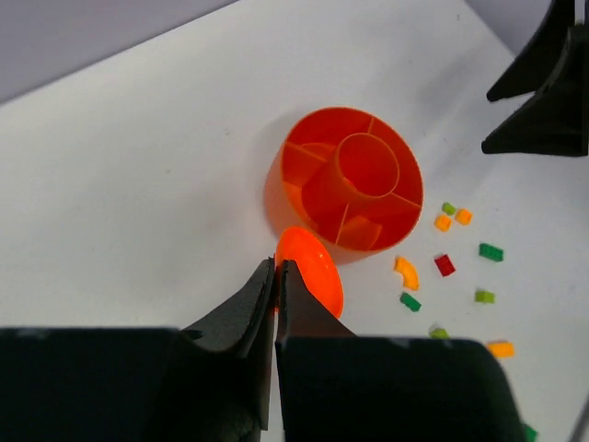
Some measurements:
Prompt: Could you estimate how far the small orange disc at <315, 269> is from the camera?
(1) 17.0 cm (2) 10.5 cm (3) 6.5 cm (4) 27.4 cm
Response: 1

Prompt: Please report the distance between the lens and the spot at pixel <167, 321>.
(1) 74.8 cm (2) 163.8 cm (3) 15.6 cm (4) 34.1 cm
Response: 4

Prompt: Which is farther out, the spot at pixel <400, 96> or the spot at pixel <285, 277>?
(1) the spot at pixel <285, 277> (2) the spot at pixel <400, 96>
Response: 2

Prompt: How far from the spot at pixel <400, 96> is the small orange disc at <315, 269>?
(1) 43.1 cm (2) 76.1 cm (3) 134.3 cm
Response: 1

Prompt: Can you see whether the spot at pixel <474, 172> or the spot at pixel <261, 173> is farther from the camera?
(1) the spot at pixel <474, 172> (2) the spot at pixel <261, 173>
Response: 1

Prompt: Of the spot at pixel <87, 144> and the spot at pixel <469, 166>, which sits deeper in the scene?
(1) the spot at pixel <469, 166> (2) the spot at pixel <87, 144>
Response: 1

